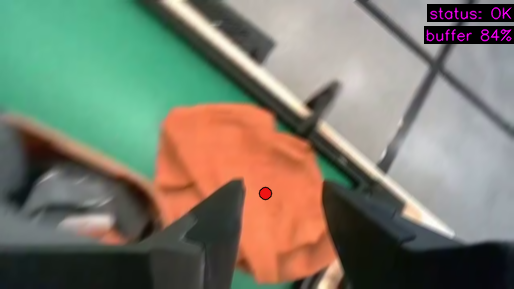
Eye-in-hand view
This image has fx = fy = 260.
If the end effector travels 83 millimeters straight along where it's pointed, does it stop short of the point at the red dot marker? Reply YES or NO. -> YES.
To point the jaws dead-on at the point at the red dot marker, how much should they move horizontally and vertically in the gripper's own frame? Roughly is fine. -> Left: 6 millimeters and down: 117 millimeters.
